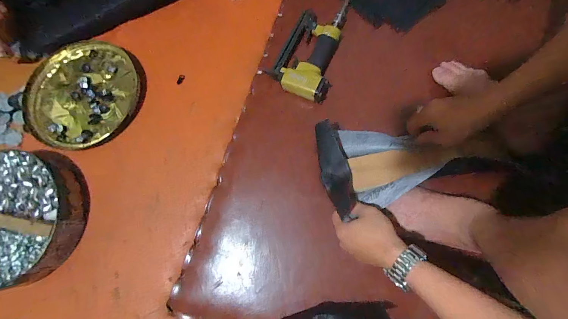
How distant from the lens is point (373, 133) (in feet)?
1.664

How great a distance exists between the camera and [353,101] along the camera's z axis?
58.3 centimetres

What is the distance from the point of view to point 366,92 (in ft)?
1.937

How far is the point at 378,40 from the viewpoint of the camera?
61.3 centimetres

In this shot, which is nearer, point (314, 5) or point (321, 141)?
point (321, 141)

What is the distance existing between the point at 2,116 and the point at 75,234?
341 millimetres

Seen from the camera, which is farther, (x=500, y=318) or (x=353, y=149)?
(x=353, y=149)

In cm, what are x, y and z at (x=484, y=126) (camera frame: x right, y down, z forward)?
(31.9, -5.3, 42.1)

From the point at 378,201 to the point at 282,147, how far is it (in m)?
0.216

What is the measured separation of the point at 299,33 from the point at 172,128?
13.74 inches

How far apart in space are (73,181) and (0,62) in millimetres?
402

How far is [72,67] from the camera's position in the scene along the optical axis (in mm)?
621

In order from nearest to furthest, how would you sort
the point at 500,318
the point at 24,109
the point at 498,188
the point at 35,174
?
the point at 500,318
the point at 498,188
the point at 35,174
the point at 24,109

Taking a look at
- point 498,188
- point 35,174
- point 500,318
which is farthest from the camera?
point 35,174

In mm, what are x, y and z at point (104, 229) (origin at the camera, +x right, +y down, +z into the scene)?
(-343, 135, 506)

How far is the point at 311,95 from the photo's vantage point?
1.788 ft

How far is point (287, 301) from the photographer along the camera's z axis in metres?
0.474

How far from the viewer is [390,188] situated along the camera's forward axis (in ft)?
1.549

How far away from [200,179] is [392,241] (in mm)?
379

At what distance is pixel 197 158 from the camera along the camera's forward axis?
568 millimetres

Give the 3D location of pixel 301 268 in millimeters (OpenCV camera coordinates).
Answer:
(33, 202, 488)

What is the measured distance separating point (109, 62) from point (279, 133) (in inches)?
17.11

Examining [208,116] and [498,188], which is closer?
[498,188]
